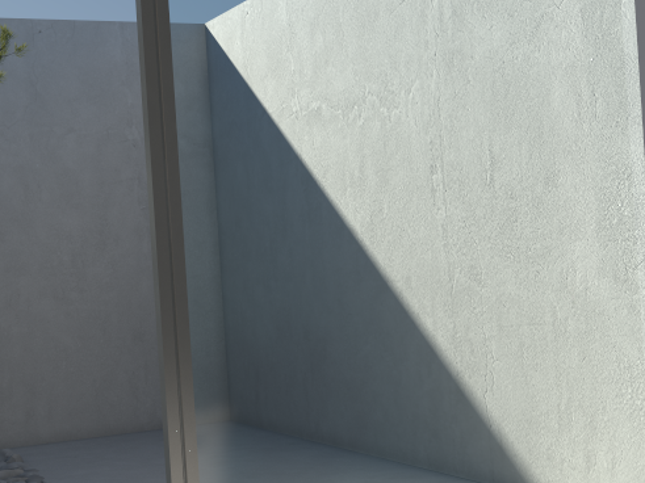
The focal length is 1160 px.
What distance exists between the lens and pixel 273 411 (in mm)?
1710

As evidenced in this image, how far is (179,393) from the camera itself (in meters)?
1.63

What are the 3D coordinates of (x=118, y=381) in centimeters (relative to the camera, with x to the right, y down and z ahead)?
(-135, 93, 764)

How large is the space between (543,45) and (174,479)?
0.95 m

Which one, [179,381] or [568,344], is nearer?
[179,381]

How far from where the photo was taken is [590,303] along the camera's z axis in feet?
6.55

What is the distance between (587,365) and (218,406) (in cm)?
68

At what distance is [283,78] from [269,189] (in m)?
0.17

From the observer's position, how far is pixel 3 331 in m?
7.30

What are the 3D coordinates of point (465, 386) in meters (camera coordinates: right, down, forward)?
(0.23, 0.23, 1.87)

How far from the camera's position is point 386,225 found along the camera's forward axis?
1.81 meters

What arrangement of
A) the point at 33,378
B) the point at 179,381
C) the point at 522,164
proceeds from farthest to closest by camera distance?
the point at 33,378, the point at 522,164, the point at 179,381

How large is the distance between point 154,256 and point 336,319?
308mm

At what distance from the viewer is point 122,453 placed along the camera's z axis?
6831mm

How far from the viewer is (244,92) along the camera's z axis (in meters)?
1.71

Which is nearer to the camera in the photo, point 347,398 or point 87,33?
point 347,398

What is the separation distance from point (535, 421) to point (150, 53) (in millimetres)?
871

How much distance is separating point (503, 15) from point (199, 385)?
2.62 feet

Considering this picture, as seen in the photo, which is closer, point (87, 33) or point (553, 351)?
point (553, 351)

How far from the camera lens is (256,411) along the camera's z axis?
170 cm

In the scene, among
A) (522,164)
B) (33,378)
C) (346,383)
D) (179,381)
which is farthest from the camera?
(33,378)

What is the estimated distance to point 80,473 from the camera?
624cm

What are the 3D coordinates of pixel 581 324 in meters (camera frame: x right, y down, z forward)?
(0.44, 0.14, 1.98)
